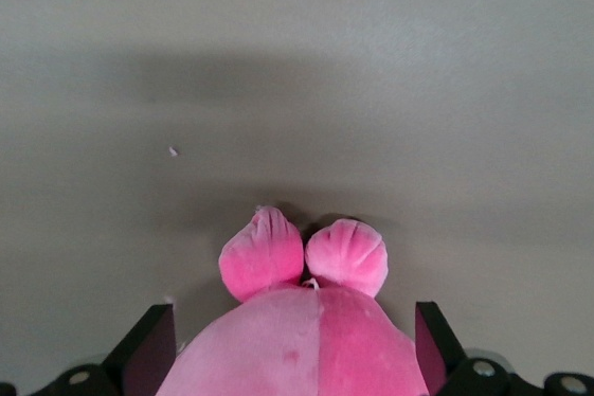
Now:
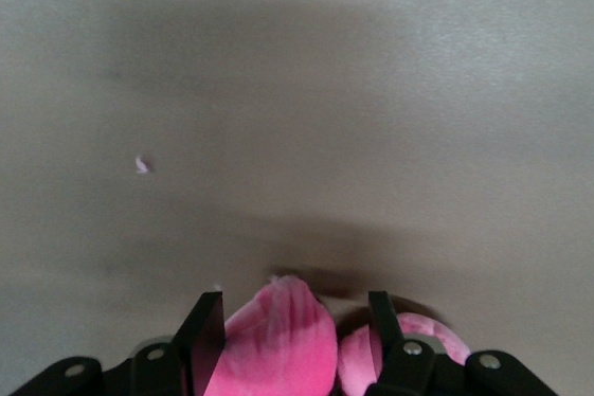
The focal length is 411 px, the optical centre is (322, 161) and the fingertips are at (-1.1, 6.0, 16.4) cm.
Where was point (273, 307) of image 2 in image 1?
[260, 223]
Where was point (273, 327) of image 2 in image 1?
[261, 233]
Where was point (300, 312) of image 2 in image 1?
[276, 225]
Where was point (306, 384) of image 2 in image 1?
[284, 263]
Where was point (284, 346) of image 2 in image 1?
[268, 243]
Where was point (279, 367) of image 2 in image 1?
[266, 254]
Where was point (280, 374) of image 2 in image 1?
[267, 257]
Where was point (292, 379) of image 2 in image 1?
[276, 260]
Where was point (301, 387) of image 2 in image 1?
[281, 264]
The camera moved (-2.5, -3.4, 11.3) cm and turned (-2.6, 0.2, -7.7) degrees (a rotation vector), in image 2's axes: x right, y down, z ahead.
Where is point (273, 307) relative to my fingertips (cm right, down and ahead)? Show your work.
Match in image 1: (260, 223)
Lens distortion: small
Without the rotation = (260, 223) rotated by (2.6, -0.2, 7.7) degrees = (252, 195)
Shift in y = 195 - 307 = -112 px
Pixels from centre = 195 - 161 = 34 px
Depth = (focal length * move down - pixels from centre * move ahead) / shift = (411 * (-3.4) - 34 * 11.3) / (-112) = (-1397.4 - 384.2) / (-112) = -1781.6 / (-112) = 15.9 cm
Right of the camera = (x - centre x) * depth / focal length = (273 - 322) * 15.9 / 411 = -1.9 cm
Down from the camera = (y - centre y) * depth / focal length = (307 - 161) * 15.9 / 411 = 5.6 cm
Offset = (right, down, depth) - fingertips = (-1.9, 5.6, 15.9) - (-1.1, 6.0, 16.4) = (-0.8, -0.4, -0.5) cm
Would the fingertips close on that exact spot? yes
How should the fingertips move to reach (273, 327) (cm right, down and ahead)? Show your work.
Match in image 1: (261, 233)
Lens distortion: small
Without the rotation = (261, 233) rotated by (2.6, -0.2, 7.7) degrees = (252, 205)
Shift in y = 205 - 327 = -122 px
Pixels from centre = 205 - 161 = 44 px
Depth = (focal length * move down - pixels from centre * move ahead) / shift = (411 * (-3.4) - 44 * 11.3) / (-122) = (-1397.4 - 497.2) / (-122) = -1894.6 / (-122) = 15.5 cm
Right of the camera = (x - centre x) * depth / focal length = (273 - 322) * 15.5 / 411 = -1.8 cm
Down from the camera = (y - centre y) * depth / focal length = (327 - 161) * 15.5 / 411 = 6.3 cm
Offset = (right, down, depth) - fingertips = (-1.8, 6.3, 15.5) - (-1.1, 6.0, 16.4) = (-0.7, 0.3, -0.9) cm
Would the fingertips close on that exact spot? yes
